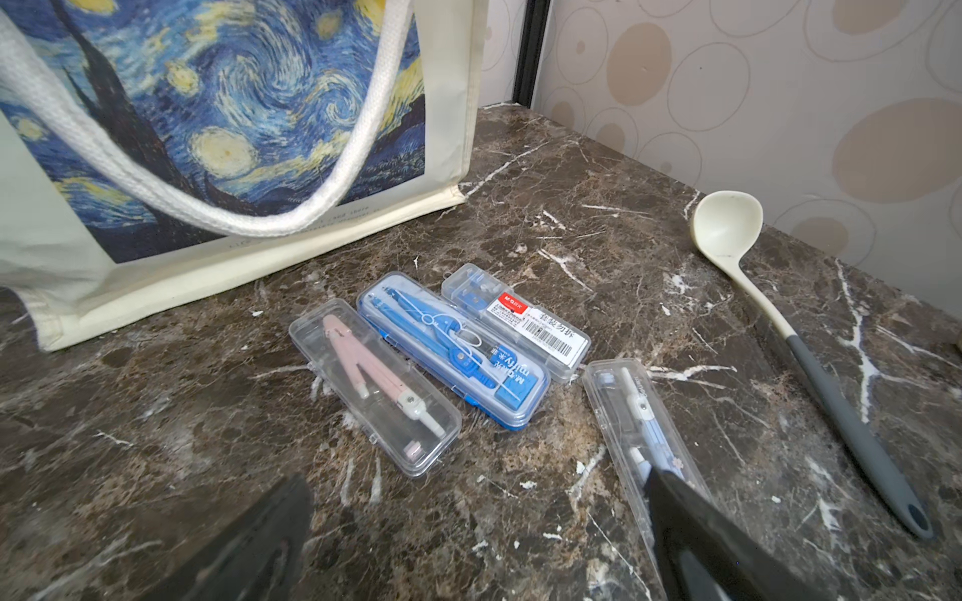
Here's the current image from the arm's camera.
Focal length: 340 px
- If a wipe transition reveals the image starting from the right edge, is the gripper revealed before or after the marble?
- Before
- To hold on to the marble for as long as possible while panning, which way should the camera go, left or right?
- Left
